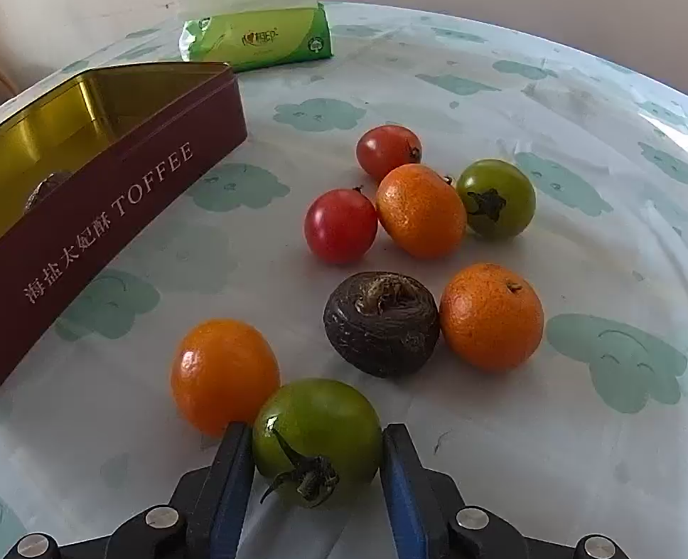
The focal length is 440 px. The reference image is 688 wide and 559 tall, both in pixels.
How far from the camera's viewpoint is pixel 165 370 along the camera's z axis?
153 mm

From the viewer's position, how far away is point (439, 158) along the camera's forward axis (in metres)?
0.246

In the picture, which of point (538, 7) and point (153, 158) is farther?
point (538, 7)

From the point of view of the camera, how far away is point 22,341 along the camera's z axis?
0.155m

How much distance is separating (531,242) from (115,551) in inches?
7.86

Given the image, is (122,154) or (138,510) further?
(122,154)

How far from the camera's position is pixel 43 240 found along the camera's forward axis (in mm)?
155

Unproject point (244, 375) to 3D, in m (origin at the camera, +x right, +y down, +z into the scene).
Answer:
(-0.029, 0.027, 0.121)

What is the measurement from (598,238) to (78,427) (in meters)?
0.251

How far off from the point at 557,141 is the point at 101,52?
24.93 inches

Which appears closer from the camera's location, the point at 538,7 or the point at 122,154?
the point at 122,154

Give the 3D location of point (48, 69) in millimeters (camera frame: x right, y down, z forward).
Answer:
(-1335, -1024, 1522)

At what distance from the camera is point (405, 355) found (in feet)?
0.450

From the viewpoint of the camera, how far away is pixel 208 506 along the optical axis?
0.076 m

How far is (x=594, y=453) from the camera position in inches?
4.89

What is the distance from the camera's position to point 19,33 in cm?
145.2

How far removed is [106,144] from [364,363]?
0.274 meters

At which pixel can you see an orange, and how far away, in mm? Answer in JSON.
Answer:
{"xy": [224, 373], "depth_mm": 120}
